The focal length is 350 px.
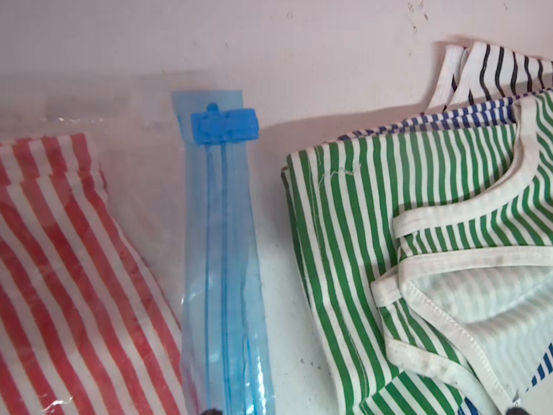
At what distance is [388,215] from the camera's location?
0.661ft

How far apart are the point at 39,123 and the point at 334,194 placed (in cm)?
14.6

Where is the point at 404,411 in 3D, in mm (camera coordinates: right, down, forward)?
(74, 112, 182)

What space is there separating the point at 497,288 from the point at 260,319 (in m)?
0.15

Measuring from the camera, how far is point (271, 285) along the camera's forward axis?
0.667 ft

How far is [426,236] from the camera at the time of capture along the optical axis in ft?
0.65

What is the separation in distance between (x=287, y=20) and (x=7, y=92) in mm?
151

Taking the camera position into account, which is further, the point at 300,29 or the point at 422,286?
the point at 300,29

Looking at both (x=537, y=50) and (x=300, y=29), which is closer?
(x=300, y=29)

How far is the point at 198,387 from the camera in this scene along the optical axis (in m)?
0.19

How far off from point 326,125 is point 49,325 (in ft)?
0.56

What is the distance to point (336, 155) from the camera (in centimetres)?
20.0

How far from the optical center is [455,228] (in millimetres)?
203

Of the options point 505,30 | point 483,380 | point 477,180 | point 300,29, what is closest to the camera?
point 483,380

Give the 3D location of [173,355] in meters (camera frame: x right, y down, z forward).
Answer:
(-0.049, 0.070, 0.185)

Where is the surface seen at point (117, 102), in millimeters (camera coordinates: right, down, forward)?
(-78, -50, 210)

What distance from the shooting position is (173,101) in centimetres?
21.5

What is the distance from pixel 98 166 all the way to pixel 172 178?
3.3 centimetres

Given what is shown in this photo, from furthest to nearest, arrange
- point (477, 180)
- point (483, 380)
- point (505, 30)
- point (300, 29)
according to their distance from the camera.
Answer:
point (505, 30) > point (300, 29) > point (477, 180) > point (483, 380)

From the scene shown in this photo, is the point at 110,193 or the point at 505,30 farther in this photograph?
the point at 505,30

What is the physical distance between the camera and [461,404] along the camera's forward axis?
0.617ft

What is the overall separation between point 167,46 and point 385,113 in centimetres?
13.9

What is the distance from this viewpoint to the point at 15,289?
17.6cm
